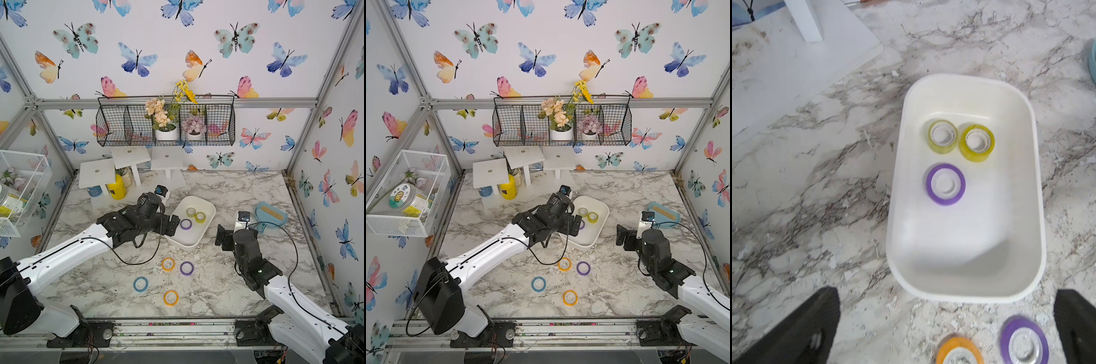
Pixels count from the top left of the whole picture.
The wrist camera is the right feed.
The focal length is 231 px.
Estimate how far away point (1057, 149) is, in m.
0.346
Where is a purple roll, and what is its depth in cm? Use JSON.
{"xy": [946, 184], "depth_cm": 30.4}
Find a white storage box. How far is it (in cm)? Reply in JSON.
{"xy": [1039, 208], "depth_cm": 24.1}
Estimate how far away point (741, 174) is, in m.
0.284
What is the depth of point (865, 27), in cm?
36.0
